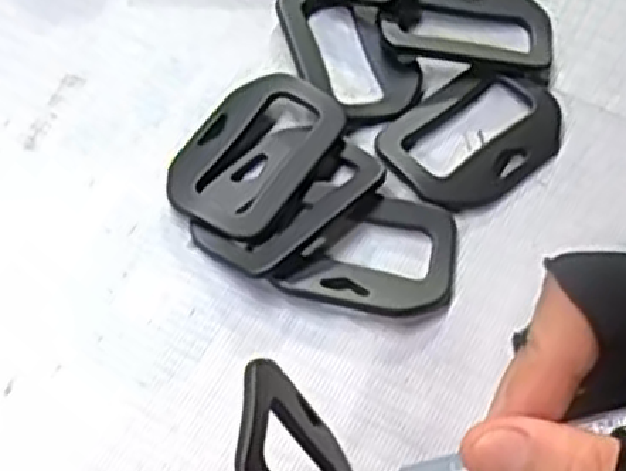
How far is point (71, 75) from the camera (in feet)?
1.13

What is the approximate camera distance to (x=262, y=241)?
0.31 m

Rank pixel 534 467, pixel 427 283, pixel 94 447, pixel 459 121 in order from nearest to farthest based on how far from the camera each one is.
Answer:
pixel 534 467, pixel 94 447, pixel 427 283, pixel 459 121

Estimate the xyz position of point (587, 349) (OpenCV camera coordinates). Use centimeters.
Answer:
(6.4, 2.7, 23.8)

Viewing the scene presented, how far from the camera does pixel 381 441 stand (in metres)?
0.28

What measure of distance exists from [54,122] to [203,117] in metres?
0.05

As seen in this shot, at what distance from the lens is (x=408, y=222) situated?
318mm

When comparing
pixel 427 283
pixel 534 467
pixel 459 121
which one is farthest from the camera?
pixel 459 121

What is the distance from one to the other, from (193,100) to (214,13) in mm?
38

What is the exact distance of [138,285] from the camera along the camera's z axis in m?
0.30

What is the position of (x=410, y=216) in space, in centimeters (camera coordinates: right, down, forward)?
(3.0, -0.6, 31.9)

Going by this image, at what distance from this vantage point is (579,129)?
1.127 feet

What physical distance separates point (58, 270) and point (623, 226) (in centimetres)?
17.8

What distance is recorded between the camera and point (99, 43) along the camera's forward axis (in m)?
0.35

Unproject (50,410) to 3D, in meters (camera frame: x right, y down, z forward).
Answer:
(-0.075, 0.050, 0.282)

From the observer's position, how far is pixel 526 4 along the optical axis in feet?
1.20

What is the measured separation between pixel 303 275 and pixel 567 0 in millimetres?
151

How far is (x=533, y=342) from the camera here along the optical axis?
24.3 centimetres

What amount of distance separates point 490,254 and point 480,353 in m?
0.03

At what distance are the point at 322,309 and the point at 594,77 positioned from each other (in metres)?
0.13

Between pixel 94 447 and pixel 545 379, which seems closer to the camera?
pixel 545 379

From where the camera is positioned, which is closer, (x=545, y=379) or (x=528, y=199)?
(x=545, y=379)

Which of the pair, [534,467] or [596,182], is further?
[596,182]
